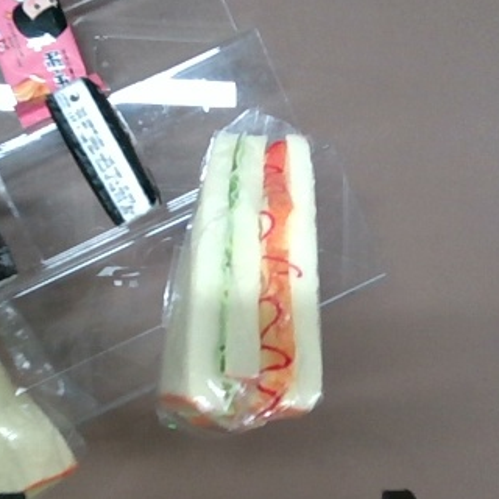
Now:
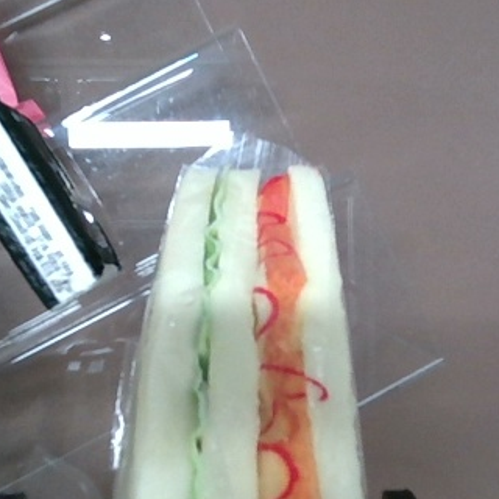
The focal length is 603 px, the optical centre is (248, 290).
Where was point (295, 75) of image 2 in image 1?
[297, 60]
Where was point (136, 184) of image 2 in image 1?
[175, 142]
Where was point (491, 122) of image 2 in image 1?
[452, 105]
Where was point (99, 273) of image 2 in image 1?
[152, 203]
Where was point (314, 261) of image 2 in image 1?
[299, 197]
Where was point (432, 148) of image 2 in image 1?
[403, 124]
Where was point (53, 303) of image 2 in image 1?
[120, 222]
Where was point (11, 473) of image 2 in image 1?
[61, 364]
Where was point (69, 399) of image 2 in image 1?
[108, 309]
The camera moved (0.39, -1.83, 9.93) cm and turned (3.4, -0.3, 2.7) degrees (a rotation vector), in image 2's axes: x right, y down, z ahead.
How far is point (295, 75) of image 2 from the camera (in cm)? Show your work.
In image 1: (297, 60)
Lens distortion: small
With the camera's turn undone = (297, 60) rotated by (-3.4, 0.3, -2.7) degrees = (289, 98)
Shift in y = 98 − 75 = 23 px
Pixels from centre = 98 − 290 = -192 px
Depth = (focal length × move down − pixels from centre × move ahead) ÷ shift = (603 × (-1.83) − (-192) × 9.93) ÷ 23 = (-1103.49 − (-1906.56)) ÷ 23 = 803.07 ÷ 23 = 34.9 cm
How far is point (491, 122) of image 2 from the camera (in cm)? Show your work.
In image 1: (452, 105)
Lens distortion: small
With the camera's turn undone = (452, 105) rotated by (-3.4, 0.3, -2.7) degrees = (444, 134)
Shift in x = 444 − 491 = -47 px
Pixels from centre = 444 − 248 = 196 px
Depth = (focal length × move right − pixels from centre × move ahead) ÷ shift = (603 × 0.39 − 196 × 9.93) ÷ (-47) = (235.17 − 1946.28) ÷ (-47) = -1711.11 ÷ (-47) = 36.4 cm
